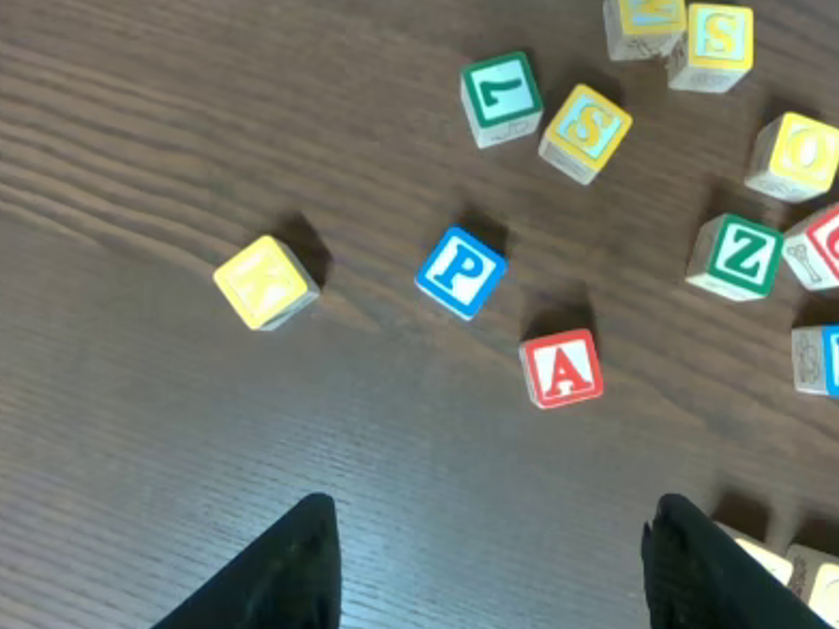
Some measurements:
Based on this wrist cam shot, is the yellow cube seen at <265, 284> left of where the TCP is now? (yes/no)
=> Yes
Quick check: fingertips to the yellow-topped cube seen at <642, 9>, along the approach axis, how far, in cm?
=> The yellow-topped cube seen at <642, 9>: 26.9 centimetres.
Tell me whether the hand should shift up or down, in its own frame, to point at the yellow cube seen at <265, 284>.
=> In the gripper frame, pointing straight at the yellow cube seen at <265, 284> requires the gripper to move down.
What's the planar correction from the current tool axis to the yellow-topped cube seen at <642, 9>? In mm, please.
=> The gripper should go 70 millimetres right and 47 millimetres up.
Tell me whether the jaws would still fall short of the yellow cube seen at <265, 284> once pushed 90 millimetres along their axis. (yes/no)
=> Yes
